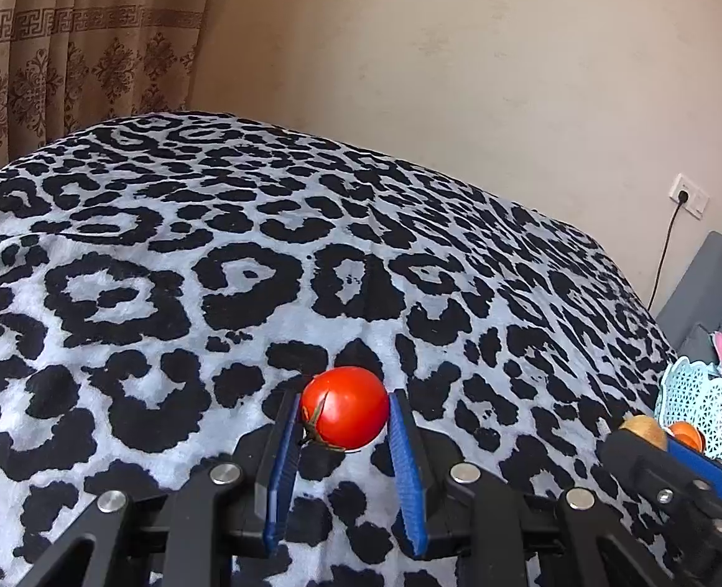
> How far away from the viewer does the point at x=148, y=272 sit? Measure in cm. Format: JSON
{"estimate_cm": 21.0}
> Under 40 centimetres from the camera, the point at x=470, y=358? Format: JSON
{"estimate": true}
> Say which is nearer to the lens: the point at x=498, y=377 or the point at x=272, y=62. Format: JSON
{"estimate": "point at x=498, y=377"}
